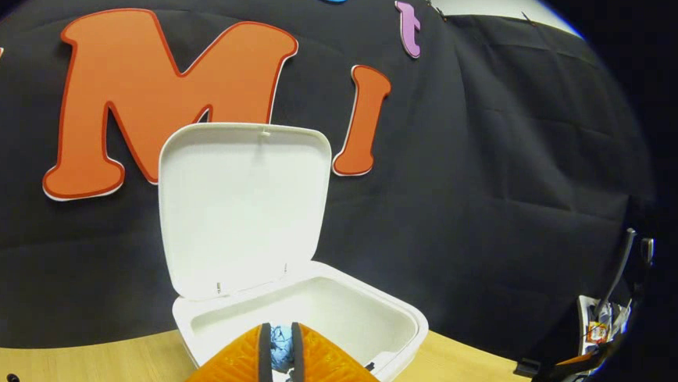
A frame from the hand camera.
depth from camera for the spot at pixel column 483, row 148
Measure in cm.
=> 67.5 centimetres
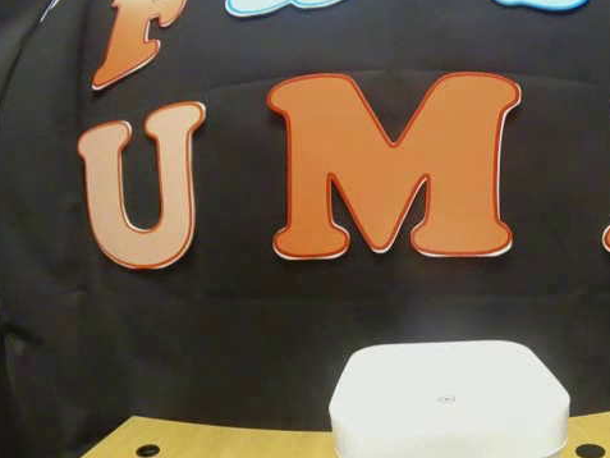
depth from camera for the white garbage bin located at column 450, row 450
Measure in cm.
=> 22.9 centimetres
